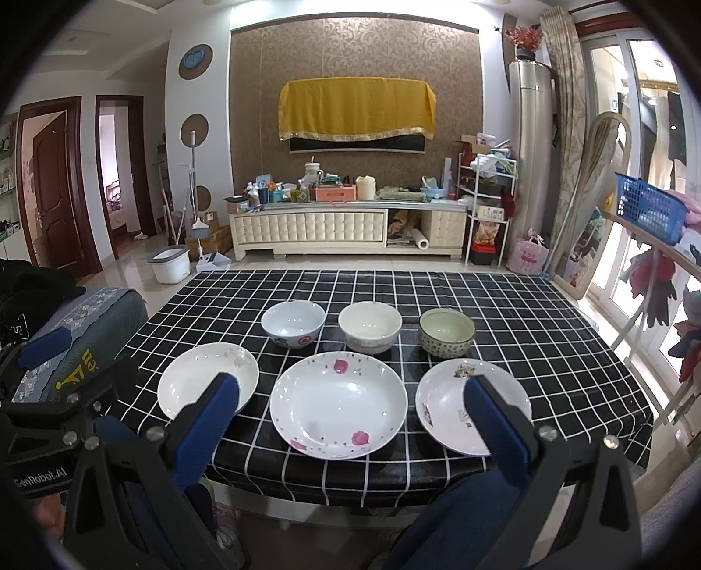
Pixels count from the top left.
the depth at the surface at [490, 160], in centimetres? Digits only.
144.9
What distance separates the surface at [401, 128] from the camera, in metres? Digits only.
1.651
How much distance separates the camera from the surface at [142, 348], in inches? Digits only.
17.4
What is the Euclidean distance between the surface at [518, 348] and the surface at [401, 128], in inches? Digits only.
70.6
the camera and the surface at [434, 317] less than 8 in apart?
No
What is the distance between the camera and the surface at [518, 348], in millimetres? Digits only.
448
